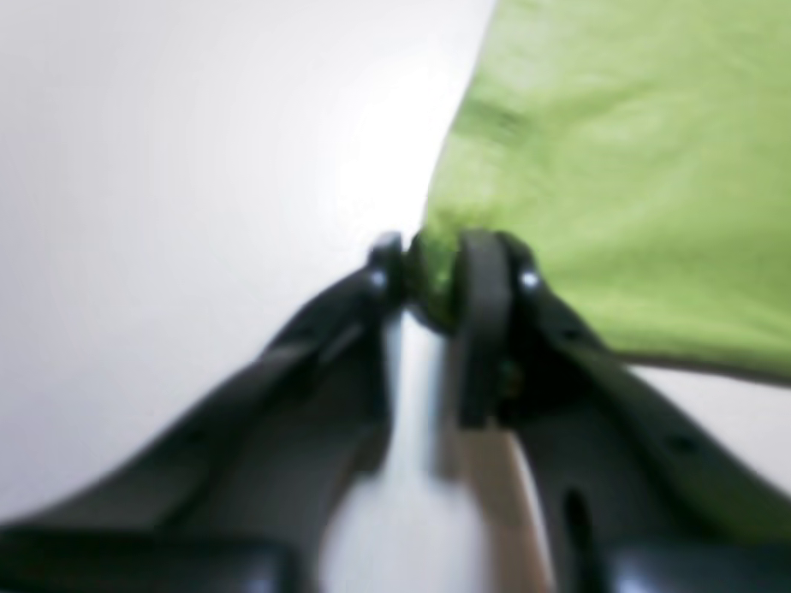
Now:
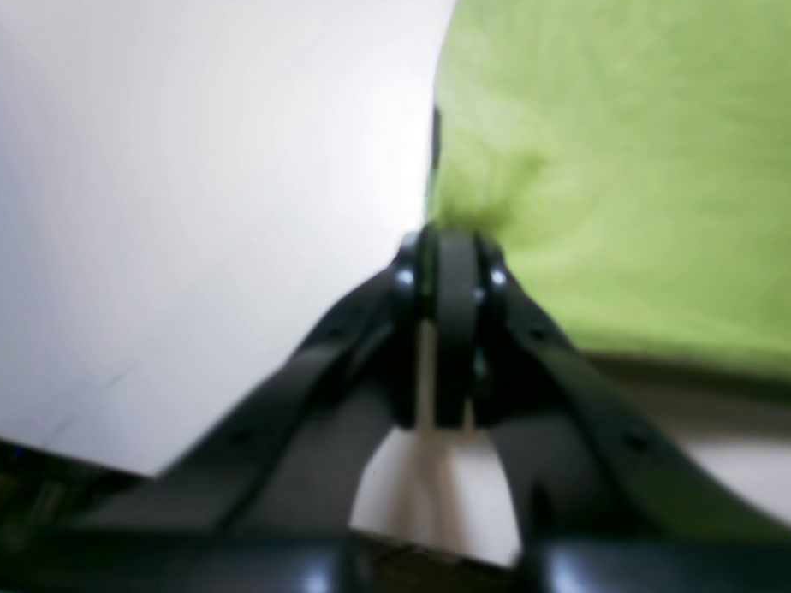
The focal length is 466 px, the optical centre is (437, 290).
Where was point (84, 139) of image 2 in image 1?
out of view
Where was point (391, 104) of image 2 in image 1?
[430, 111]
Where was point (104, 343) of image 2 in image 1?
out of view
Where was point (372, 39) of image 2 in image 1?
[409, 16]
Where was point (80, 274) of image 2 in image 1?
out of view
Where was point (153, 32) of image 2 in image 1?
out of view
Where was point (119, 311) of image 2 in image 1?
out of view
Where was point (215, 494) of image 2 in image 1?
on the gripper
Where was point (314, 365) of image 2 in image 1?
on the gripper
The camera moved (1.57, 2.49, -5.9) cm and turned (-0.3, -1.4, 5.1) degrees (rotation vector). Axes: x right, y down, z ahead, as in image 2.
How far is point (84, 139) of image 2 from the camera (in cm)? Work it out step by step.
In image 1: out of view, so can't triangulate
Estimated depth ≈ 18.5 cm
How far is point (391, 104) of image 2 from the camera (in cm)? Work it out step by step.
In image 1: (430, 111)
Lens distortion: small
Without the rotation = (430, 111) rotated by (0.3, 1.4, -5.1) degrees = (425, 109)
Shift in x = 425 - 391 = 34 px
Pixels from centre = 425 - 437 = -12 px
Depth = (focal length · move right - pixels from centre · move ahead) / shift = (466 · 1.57 - (-12) · (-5.9)) / 34 = (731.62 - 70.8) / 34 = 660.82 / 34 = 19.4 cm
